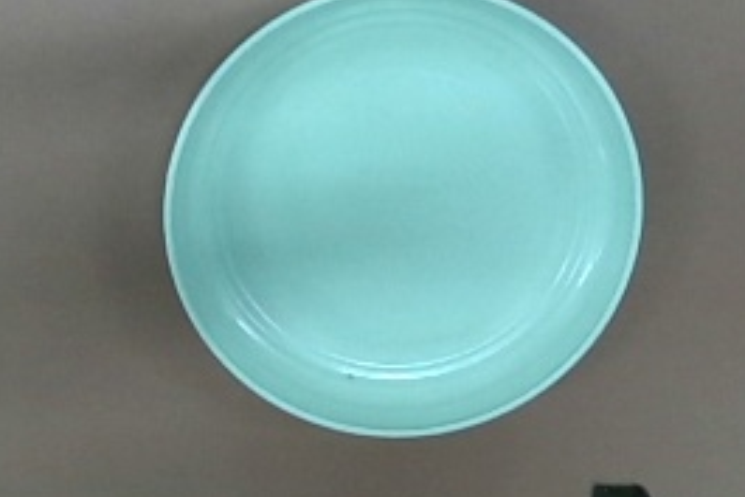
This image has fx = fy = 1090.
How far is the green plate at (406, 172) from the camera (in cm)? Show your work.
Actual span ≈ 19.6 cm
Edges: (236, 374), (568, 42)
Span in pixels = √((568 − 236)² + (374 − 42)²) = 470 px
Distance = focal length × actual span / span in pixels = 1090 × 19.6 / 470 = 45.5 cm
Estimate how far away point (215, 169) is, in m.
0.456
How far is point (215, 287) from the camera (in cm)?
46.1
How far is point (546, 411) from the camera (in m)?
0.498
